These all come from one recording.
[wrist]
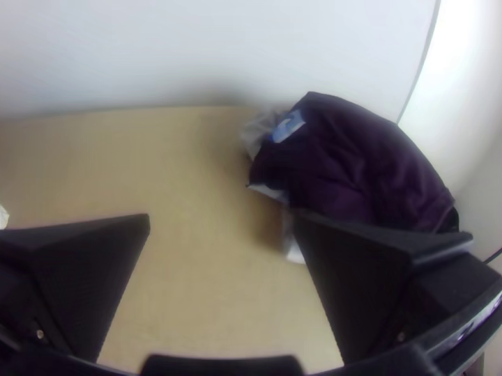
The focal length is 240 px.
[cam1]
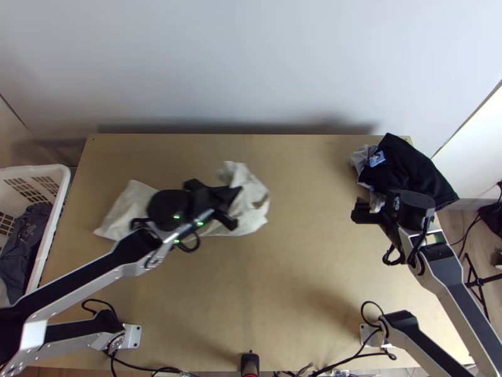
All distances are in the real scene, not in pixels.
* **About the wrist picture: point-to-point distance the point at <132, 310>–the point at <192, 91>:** 20.3 inches.
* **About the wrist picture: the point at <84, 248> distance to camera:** 2.2 inches.
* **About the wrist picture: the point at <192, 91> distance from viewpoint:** 22.0 inches.
